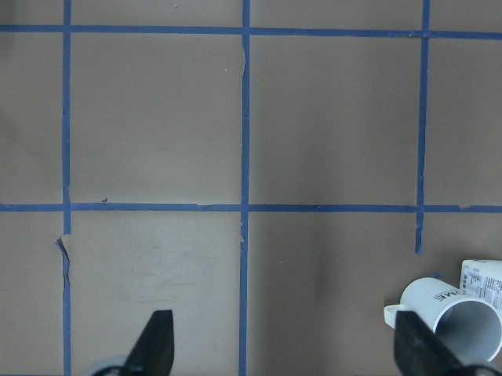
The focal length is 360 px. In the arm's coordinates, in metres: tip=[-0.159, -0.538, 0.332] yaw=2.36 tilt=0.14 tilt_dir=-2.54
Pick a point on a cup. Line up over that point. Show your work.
Cup: at (463, 320)
Where the gripper would land: (258, 236)
Error right in the picture ≈ 0.260 m
Error up in the picture ≈ -0.110 m
Picture right, in the arm's axes = (cos(yaw), sin(yaw)) = (cos(2.36), sin(2.36)) = (-0.710, 0.704)
Picture up, in the arm's axes = (-sin(yaw), cos(yaw)) = (-0.704, -0.710)
Move = error right × picture right + error up × picture up = 0.260 × (-0.710, 0.704) + (-0.110) × (-0.704, -0.710) = (-0.107, 0.261) m
New position = tip + move = (-0.159, -0.538) + (-0.107, 0.261) = (-0.266, -0.277) m
Length of the move = √((-0.107)² + 0.261²) = 0.282 m
Lined up before the move (within 0.02 m)? 0.282 ≥ 0.02, so no
